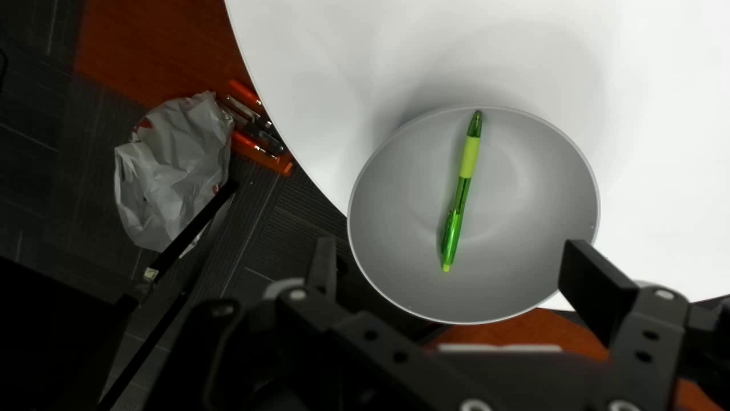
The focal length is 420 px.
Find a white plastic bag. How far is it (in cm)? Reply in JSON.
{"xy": [171, 173], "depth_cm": 90.2}
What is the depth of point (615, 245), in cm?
36.9
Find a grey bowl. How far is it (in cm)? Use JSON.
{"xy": [533, 192], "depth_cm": 33.5}
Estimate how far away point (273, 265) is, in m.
1.337
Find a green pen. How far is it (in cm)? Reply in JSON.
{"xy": [449, 240], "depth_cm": 33.7}
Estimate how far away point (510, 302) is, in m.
0.340
